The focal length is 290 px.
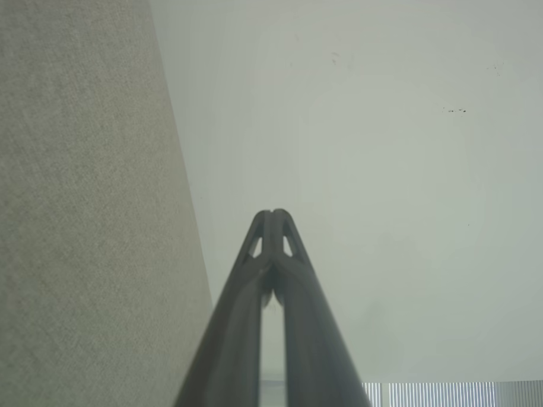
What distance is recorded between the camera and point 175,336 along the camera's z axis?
35.4cm

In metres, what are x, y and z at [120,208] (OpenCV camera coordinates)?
(-0.123, 0.004, 0.238)

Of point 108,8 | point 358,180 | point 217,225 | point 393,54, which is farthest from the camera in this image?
point 217,225

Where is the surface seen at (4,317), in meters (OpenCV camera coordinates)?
(-0.136, 0.058, 0.146)

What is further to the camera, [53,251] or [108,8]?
[108,8]

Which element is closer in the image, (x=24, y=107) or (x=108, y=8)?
(x=24, y=107)

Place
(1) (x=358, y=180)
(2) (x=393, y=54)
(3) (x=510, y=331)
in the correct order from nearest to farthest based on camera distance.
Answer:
(2) (x=393, y=54)
(1) (x=358, y=180)
(3) (x=510, y=331)

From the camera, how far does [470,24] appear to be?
18.51 inches

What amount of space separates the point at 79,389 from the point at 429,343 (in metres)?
1.033

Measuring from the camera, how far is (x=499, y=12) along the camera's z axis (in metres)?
0.456

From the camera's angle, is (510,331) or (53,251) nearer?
(53,251)

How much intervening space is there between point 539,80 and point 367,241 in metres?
0.491

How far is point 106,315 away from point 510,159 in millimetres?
775

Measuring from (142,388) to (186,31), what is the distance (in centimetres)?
52.9

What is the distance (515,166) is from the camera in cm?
60.9

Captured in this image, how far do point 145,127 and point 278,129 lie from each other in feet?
1.162

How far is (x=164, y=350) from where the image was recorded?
0.322 metres

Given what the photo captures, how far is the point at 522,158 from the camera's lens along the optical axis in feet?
1.964

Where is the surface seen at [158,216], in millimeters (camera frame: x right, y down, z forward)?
(-119, 13, 306)

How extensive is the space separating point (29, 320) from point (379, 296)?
0.874 meters

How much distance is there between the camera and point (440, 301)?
859 millimetres

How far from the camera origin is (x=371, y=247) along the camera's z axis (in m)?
0.767

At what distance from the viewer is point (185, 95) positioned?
564 millimetres
